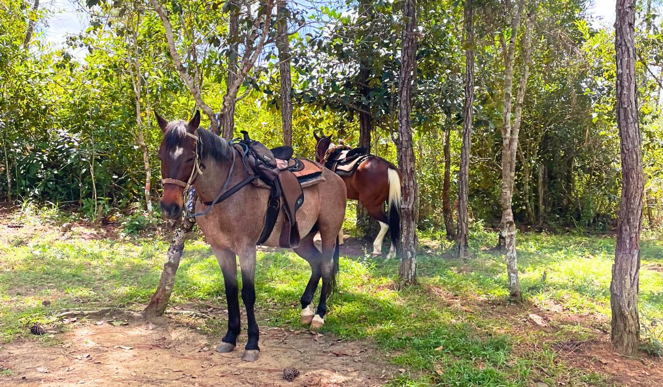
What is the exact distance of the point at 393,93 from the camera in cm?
679

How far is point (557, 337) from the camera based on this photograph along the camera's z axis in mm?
3814

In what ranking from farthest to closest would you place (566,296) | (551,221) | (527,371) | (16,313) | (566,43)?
(551,221) → (566,43) → (566,296) → (16,313) → (527,371)

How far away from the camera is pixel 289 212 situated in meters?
3.95

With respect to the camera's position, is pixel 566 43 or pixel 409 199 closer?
pixel 409 199

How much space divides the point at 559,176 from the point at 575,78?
7.16ft

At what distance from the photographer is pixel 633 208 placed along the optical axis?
3.37m

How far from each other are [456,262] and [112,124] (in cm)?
725

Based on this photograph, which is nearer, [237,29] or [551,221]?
[237,29]

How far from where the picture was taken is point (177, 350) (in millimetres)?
3643

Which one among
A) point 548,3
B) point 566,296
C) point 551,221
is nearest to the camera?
point 566,296

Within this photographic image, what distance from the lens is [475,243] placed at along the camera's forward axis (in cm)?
812

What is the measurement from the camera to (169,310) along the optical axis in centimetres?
450

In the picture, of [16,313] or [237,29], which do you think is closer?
[16,313]

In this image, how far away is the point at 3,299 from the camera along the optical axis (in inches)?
179

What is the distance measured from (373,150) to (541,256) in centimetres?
540

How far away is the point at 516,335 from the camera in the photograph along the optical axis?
386 cm

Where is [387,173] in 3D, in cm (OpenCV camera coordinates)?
(93, -34, 763)

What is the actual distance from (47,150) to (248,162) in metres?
8.44

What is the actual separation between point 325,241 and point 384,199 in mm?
3293

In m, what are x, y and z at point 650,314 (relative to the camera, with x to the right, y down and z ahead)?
(2.96, 1.13, 4.25)

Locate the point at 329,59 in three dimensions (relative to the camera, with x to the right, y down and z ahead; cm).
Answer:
(-3, -224, 763)

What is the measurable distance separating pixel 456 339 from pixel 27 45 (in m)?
11.7
